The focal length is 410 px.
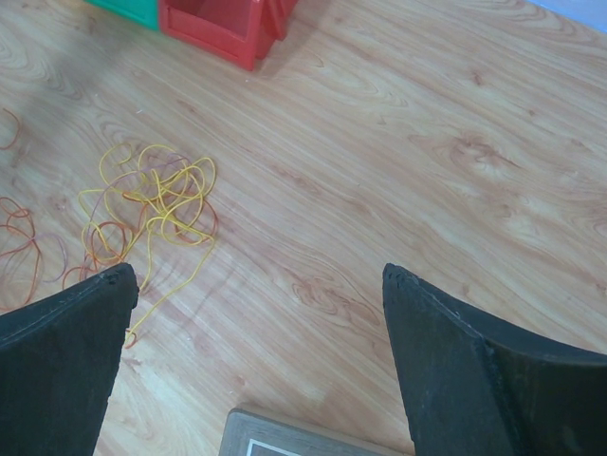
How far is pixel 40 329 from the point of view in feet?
0.28

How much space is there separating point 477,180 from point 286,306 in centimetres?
20.4

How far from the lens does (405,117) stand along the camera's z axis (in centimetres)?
39.3

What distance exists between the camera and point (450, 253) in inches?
14.29

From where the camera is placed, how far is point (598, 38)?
38.1 centimetres

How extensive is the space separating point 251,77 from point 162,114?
106 millimetres

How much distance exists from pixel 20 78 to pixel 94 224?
0.755ft

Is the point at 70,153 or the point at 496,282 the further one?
the point at 70,153

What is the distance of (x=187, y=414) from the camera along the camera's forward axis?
367 mm

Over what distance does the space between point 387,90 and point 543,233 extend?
0.616 ft

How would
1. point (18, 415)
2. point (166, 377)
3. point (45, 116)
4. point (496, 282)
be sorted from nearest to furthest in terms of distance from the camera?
point (18, 415) → point (496, 282) → point (166, 377) → point (45, 116)

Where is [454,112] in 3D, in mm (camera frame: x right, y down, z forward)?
(139, -107, 387)

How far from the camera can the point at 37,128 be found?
457mm

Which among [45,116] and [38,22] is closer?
[45,116]

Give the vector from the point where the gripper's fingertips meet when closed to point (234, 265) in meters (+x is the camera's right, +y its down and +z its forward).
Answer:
(-0.049, 0.019, 0.240)

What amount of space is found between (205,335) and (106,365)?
26.9 centimetres

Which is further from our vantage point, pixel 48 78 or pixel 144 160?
pixel 48 78

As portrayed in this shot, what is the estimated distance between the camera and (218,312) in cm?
38.2

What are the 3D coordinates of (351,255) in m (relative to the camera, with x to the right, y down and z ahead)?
(0.043, 0.025, 0.375)

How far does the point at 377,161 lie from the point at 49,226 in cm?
35.7

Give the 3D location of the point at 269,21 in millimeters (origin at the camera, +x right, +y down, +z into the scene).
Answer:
(-33, -200, 390)

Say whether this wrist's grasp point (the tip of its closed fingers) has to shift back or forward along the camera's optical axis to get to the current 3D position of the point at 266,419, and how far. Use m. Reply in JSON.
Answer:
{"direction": "forward", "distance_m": 0.187}

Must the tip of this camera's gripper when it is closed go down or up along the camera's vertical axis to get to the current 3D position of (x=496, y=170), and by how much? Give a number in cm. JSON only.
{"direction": "up", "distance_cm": 6.8}

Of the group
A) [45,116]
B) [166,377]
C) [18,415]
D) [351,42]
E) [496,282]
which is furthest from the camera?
[45,116]

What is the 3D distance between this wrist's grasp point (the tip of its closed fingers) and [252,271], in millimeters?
240

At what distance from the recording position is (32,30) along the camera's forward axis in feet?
1.60

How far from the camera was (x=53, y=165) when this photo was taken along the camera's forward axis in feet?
1.45
